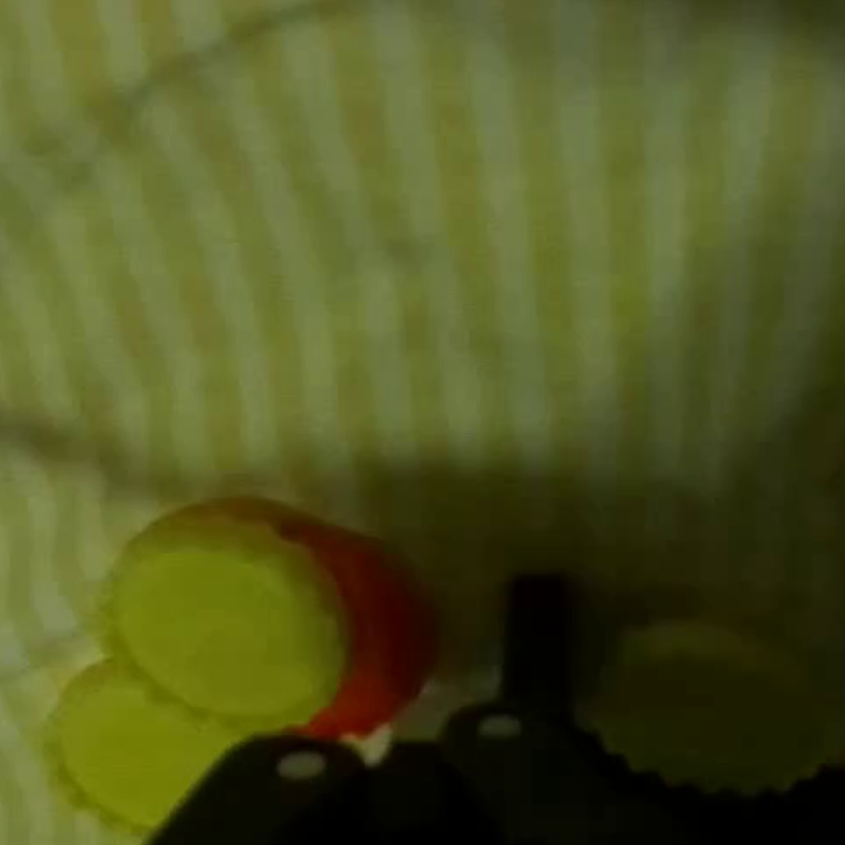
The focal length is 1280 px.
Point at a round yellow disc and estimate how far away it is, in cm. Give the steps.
Location: (709, 711)
Edges: (601, 665), (839, 758)
Size in pixels = sqrt((839 - 601)^2 + (758 - 665)^2) = 256 px
Physical size: about 3.4 cm
Distance = focal length * physical size / size in pixels = 1280 * 3.4 / 256 = 17.0 cm
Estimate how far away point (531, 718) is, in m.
0.126
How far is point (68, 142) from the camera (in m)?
0.131
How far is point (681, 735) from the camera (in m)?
0.164
